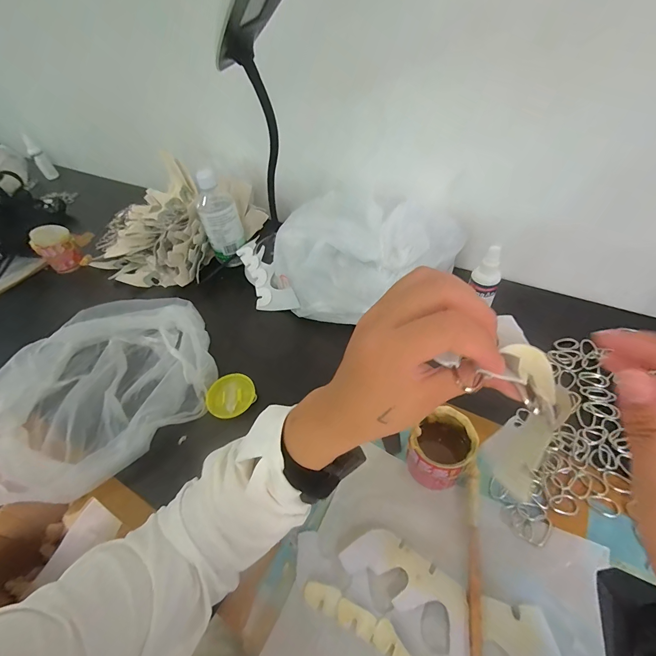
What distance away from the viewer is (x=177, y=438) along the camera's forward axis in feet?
1.458

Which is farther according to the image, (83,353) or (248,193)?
(248,193)

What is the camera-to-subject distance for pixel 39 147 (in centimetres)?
98.6

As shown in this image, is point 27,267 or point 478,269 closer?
point 478,269

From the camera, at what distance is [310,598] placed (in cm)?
32.0

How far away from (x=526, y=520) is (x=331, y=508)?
0.661ft

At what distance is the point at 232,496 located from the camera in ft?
0.862

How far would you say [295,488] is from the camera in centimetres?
25.5

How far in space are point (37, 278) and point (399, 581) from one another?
88.0cm

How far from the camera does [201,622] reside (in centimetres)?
27.9

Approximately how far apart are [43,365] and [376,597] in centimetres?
53.9

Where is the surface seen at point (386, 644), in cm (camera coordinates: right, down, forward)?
(5.1, 27.7, 29.4)

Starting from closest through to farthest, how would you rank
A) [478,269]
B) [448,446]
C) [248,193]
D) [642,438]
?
[642,438], [448,446], [478,269], [248,193]

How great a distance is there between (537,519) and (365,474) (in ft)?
0.587

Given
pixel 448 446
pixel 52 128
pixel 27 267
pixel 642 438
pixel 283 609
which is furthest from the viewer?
pixel 52 128

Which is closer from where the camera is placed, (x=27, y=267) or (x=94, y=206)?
(x=27, y=267)

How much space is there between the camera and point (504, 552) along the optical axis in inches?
13.00

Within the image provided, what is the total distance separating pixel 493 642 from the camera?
0.286 m

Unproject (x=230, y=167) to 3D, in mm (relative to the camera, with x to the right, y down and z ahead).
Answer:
(-193, -316, 663)

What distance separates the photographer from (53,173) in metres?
1.067

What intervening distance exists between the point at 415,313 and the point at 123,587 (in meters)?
0.285

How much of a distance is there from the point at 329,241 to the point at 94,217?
877 mm

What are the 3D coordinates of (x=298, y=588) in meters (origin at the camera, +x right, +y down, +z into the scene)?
(-0.028, 0.253, 0.327)
